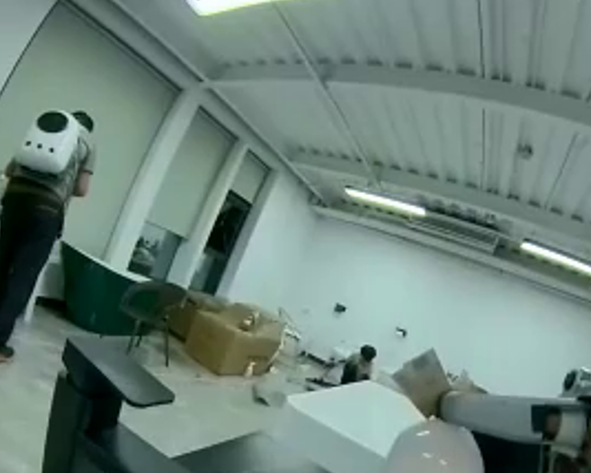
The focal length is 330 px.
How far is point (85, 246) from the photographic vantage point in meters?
3.172

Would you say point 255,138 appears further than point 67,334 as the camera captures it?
Yes

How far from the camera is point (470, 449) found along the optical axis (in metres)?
0.190

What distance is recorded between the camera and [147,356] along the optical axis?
260.6 cm

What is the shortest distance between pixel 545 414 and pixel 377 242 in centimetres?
476.4

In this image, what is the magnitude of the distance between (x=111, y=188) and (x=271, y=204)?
211.5 cm

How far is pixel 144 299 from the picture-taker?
2.534 metres

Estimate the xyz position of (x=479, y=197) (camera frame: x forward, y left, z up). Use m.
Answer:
(3.450, -2.014, 0.501)

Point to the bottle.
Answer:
(434, 460)

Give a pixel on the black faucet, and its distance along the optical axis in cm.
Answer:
(76, 438), 19.5 cm

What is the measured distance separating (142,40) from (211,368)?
126.19 inches

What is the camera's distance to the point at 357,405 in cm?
160.8

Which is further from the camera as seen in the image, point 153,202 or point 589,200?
point 153,202

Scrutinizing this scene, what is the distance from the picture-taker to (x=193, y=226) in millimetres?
4262

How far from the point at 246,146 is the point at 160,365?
295.0 centimetres

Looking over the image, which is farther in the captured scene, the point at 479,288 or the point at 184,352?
the point at 479,288

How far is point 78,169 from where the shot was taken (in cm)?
203.7

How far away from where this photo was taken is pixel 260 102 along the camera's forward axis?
394.3 centimetres

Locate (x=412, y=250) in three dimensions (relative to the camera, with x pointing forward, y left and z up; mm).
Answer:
(4585, -1658, -168)
